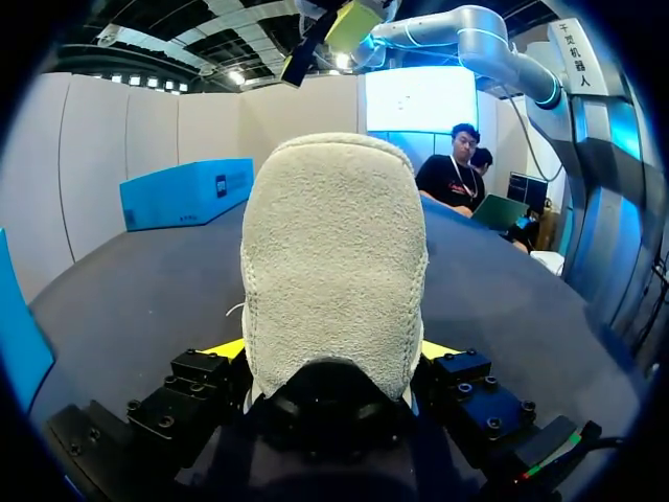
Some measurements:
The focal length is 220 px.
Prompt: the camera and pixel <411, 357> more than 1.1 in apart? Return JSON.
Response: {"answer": true}

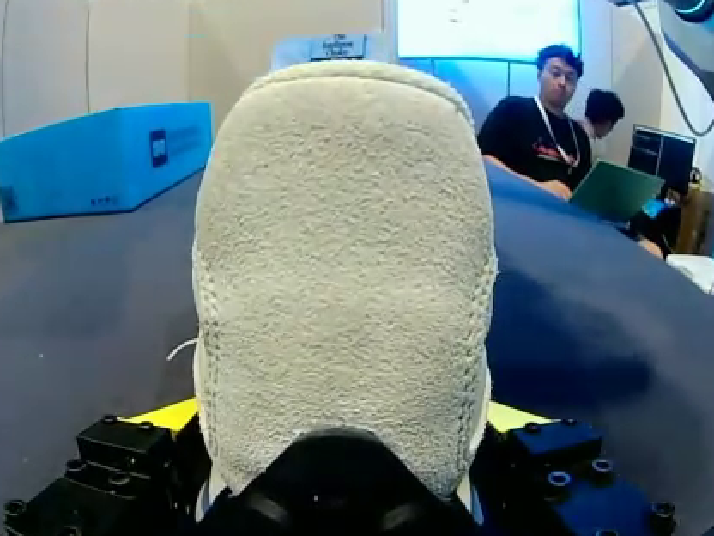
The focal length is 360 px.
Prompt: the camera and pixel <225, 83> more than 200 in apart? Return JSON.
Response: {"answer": false}

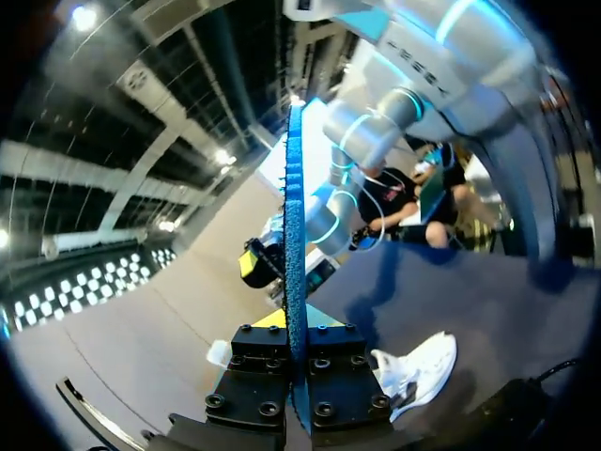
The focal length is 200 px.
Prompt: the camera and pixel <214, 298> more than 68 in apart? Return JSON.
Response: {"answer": true}

